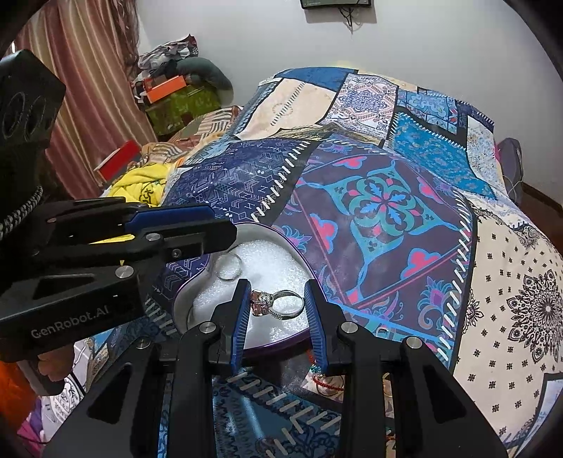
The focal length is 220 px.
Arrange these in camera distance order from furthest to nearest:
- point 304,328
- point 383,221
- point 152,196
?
point 152,196
point 383,221
point 304,328

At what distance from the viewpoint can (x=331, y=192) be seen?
0.684 ft

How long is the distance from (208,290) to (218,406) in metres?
0.085

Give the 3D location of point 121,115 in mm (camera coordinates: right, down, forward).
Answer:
(-1256, -968, 1253)

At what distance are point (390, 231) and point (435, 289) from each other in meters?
0.066

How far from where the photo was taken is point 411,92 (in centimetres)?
45.2

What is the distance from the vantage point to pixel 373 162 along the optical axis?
0.718 ft

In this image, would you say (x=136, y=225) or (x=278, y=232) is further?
(x=278, y=232)

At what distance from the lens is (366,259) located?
0.169 m

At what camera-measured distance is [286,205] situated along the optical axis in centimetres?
22.0

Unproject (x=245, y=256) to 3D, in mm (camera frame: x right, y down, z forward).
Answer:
(-22, 17, 164)

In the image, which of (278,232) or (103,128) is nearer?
(278,232)

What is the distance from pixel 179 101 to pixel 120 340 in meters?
1.591

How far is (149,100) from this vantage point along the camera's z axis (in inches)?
44.32

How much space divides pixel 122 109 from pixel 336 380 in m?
2.038

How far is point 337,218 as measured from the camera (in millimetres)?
194

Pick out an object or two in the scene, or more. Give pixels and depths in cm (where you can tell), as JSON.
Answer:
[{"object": "pink stone", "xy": [277, 303], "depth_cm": 13.1}, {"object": "red beaded bracelet", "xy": [327, 382]}, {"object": "plain silver ring", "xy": [229, 267]}, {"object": "purple-rimmed jewelry box", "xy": [281, 346], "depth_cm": 11.5}, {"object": "patchwork bedspread", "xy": [379, 204], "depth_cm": 18.5}]

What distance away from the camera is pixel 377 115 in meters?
0.442
